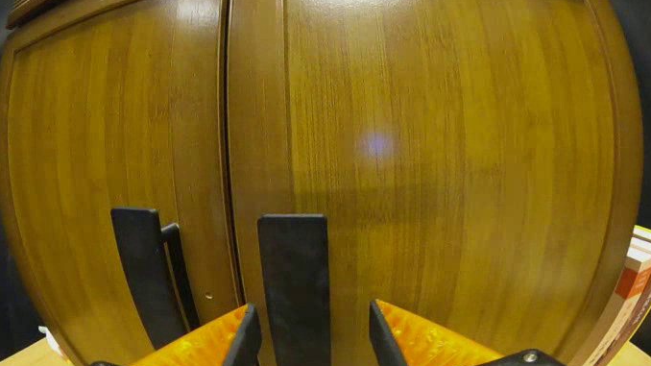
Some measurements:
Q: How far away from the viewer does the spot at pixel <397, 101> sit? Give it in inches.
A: About 6 in.
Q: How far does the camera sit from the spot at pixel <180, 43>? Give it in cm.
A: Around 16 cm.
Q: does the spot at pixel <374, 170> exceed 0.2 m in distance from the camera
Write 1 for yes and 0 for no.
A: 0
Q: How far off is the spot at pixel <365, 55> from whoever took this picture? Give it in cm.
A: 15 cm.
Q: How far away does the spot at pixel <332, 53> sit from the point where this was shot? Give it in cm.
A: It's about 15 cm away.
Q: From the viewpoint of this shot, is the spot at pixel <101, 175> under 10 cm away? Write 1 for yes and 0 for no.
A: 0
